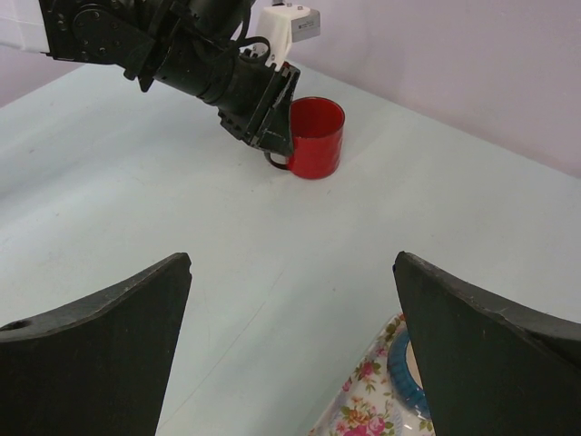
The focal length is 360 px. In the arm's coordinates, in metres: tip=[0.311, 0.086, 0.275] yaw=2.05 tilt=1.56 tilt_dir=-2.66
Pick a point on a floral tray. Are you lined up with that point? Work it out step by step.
Floral tray: at (366, 408)
Going straight down, the gripper lands at: (301, 399)
Error right in the picture ≈ 0.063 m
Error up in the picture ≈ -0.009 m
Picture right, in the arm's axes = (cos(yaw), sin(yaw)) = (cos(2.05), sin(2.05)) = (-0.461, 0.887)
Picture up, in the arm's axes = (-sin(yaw), cos(yaw)) = (-0.887, -0.461)
Move = error right * picture right + error up * picture up = 0.063 * (-0.461, 0.887) + (-0.009) * (-0.887, -0.461) = (-0.021, 0.060) m
Target = tip + move = (0.311, 0.086) + (-0.021, 0.060) = (0.290, 0.146) m
Length of the move = sqrt((-0.021)^2 + 0.060^2) = 0.064 m
Lined up (within 0.02 m)? 0.064 >= 0.02, so no
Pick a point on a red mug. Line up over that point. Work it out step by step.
Red mug: at (318, 118)
Going straight down, the gripper lands at: (301, 399)
Error right in the picture ≈ 0.030 m
Error up in the picture ≈ 0.355 m
Picture right, in the arm's axes = (cos(yaw), sin(yaw)) = (cos(2.05), sin(2.05)) = (-0.461, 0.887)
Picture up, in the arm's axes = (-sin(yaw), cos(yaw)) = (-0.887, -0.461)
Move = error right * picture right + error up * picture up = 0.030 * (-0.461, 0.887) + 0.355 * (-0.887, -0.461) = (-0.329, -0.137) m
Target = tip + move = (0.311, 0.086) + (-0.329, -0.137) = (-0.018, -0.051) m
Length of the move = sqrt((-0.329)^2 + (-0.137)^2) = 0.356 m
Lined up to begin with (within 0.02 m)? 0.356 >= 0.02, so no
